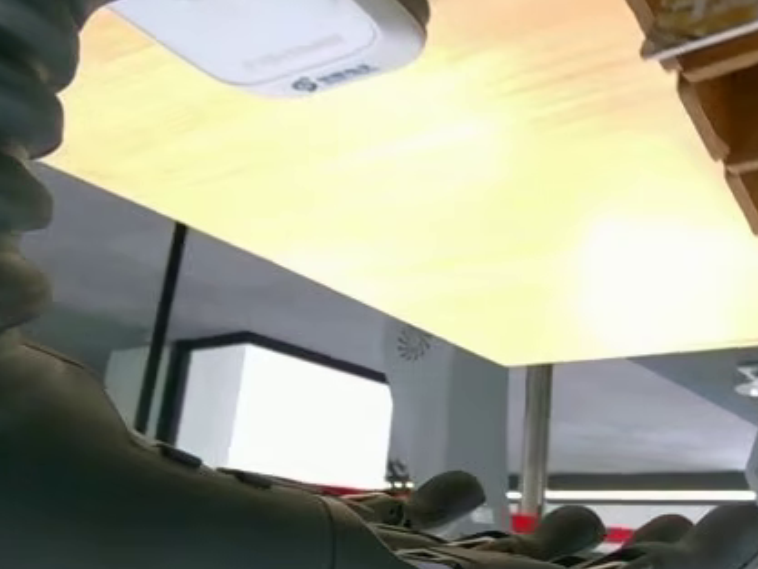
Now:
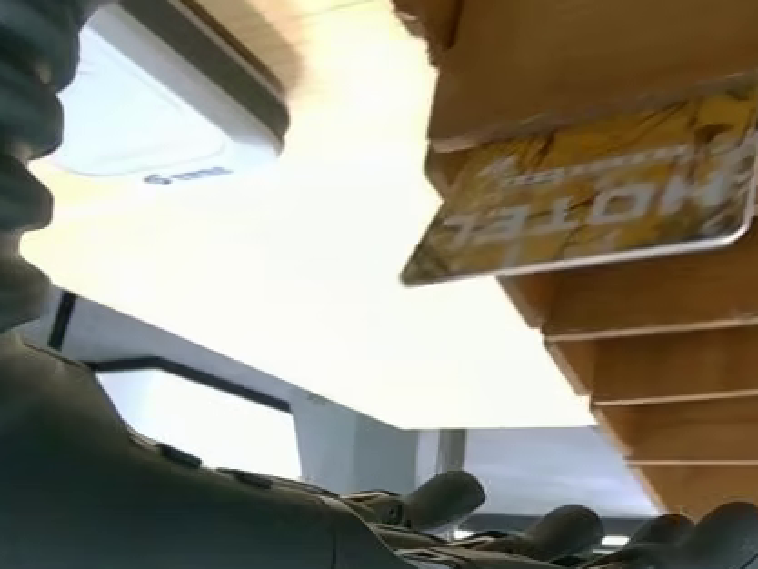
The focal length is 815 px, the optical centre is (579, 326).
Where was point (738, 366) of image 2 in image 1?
out of view
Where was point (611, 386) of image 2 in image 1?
out of view
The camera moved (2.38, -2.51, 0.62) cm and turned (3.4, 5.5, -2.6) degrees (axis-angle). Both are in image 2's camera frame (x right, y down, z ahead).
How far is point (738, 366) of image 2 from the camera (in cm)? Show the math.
Match in image 1: out of view, so can't triangulate
Estimated depth ≈ 17.0 cm
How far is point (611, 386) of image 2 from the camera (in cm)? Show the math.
Match in image 1: out of view, so can't triangulate
Estimated depth ≈ 18.5 cm
